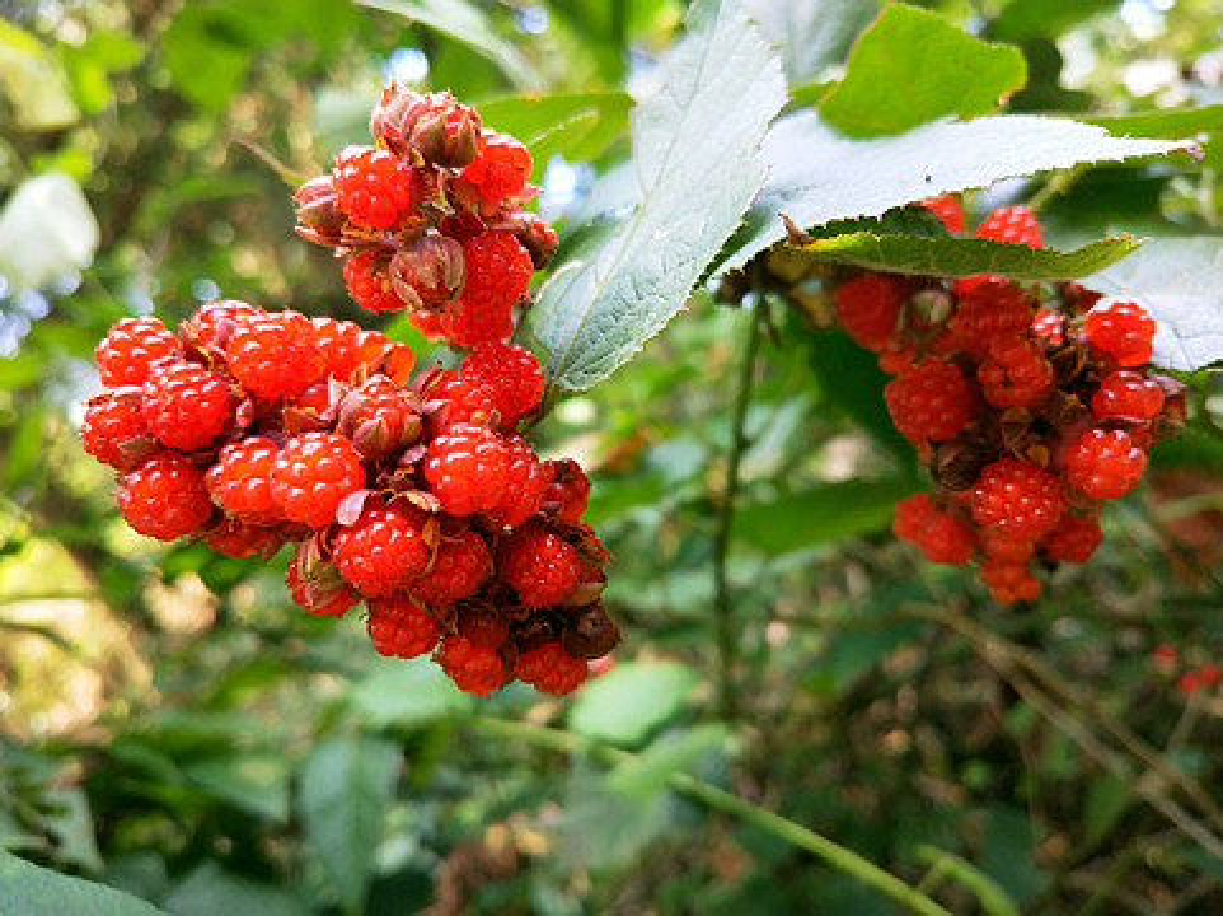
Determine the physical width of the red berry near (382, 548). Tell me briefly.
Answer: About 0.5 inches across.
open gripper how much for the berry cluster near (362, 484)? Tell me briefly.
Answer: Around 1.6 inches, I'd say.
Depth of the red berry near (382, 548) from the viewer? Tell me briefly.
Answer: About 6.4 inches.
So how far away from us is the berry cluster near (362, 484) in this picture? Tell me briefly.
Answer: 6.6 inches, roughly.
